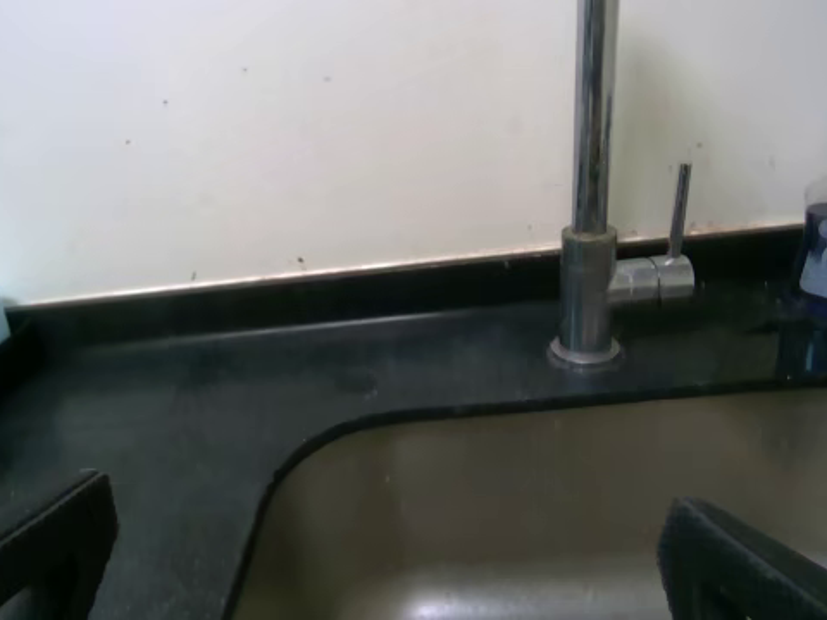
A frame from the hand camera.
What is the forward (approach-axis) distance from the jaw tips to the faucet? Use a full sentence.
The approach-axis offset between the TCP and the faucet is 27 centimetres.
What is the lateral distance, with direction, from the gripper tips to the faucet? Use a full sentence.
The arm's lateral step to align the jaws with the faucet is 12 centimetres to the right.
